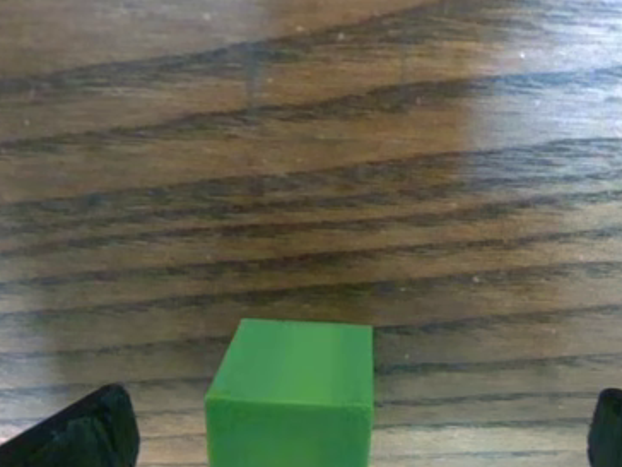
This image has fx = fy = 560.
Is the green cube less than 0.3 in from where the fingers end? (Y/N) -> N
